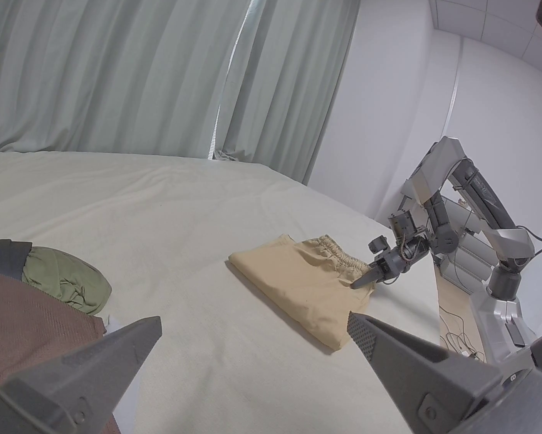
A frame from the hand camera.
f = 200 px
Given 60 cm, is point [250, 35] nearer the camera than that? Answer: no
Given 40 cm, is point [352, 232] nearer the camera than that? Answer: no
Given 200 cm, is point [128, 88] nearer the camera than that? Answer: yes
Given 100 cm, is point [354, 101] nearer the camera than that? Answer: no
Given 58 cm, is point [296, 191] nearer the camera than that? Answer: no
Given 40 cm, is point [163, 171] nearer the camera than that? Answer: no
